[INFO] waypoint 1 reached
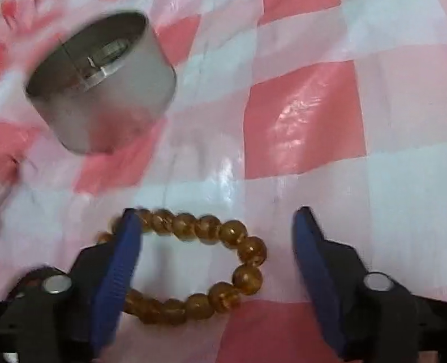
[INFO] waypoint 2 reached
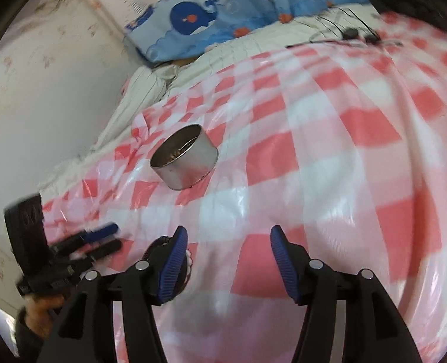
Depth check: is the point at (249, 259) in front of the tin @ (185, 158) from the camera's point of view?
yep
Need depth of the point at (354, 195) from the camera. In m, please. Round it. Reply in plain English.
From the viewpoint of this photo, the point at (354, 195) is 0.11 m away.
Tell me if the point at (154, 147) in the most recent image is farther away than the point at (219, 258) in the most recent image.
yep
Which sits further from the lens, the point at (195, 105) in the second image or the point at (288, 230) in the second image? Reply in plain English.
Of the pair the point at (288, 230) in the second image and the point at (195, 105) in the second image, the one farther out is the point at (195, 105) in the second image.
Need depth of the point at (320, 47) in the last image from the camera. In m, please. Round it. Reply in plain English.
The point at (320, 47) in the last image lies at roughly 0.31 m from the camera.
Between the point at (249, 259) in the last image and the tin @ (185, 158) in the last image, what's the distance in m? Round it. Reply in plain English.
The point at (249, 259) in the last image and the tin @ (185, 158) in the last image sit about 0.15 m from each other.
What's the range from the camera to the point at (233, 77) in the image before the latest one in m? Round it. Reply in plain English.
The distance between the camera and the point at (233, 77) in the image before the latest one comes out to 0.19 m.
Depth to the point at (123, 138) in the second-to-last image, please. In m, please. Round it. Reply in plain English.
From the lens, the point at (123, 138) in the second-to-last image is about 0.21 m away.
